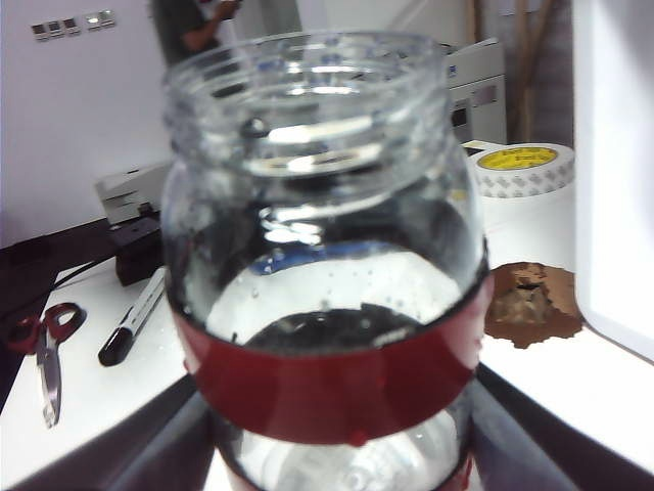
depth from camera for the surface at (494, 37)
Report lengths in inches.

71.3 in

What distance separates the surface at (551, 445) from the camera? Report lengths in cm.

7.3 cm

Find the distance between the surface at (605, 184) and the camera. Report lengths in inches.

8.7 in

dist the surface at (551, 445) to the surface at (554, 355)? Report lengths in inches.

7.9 in

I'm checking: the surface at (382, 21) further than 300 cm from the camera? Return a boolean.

False

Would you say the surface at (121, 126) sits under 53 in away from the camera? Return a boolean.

False

